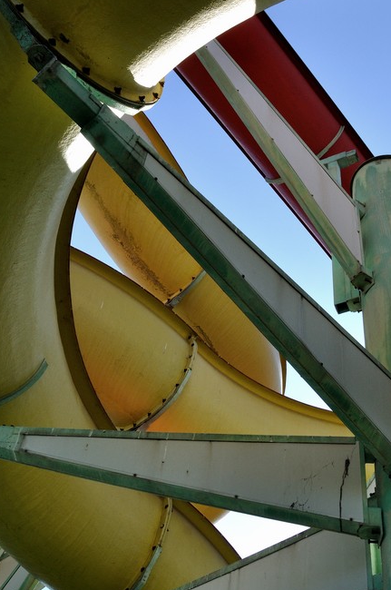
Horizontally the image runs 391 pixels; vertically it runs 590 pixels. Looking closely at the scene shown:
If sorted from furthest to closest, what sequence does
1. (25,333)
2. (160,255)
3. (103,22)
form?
1. (160,255)
2. (25,333)
3. (103,22)

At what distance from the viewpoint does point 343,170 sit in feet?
22.1

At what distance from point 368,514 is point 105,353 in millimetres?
3593

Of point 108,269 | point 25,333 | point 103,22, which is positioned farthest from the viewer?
point 108,269

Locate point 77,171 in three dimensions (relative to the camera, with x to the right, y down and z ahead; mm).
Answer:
(-518, -544, 3385)

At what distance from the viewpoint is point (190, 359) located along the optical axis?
255 inches

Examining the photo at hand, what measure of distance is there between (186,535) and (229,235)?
267 centimetres

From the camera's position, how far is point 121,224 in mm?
8373

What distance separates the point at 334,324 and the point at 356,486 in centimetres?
64

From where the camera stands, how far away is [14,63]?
9.29 feet

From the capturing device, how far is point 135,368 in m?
6.17

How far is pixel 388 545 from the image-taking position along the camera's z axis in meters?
2.72

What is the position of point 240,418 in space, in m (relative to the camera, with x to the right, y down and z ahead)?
(0.41, 1.11, 6.72)

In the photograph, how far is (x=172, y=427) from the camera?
6623 mm

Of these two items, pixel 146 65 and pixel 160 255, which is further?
pixel 160 255

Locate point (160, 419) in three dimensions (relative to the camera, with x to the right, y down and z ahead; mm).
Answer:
(-309, 1090, 6569)

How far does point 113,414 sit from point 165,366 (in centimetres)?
61

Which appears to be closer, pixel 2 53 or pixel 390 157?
pixel 2 53

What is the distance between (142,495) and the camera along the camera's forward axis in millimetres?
4513

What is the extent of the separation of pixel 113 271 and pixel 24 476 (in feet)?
9.00

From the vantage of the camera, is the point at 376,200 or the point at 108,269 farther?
the point at 108,269

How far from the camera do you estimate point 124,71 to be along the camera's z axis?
294 cm

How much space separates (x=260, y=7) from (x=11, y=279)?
1558 millimetres
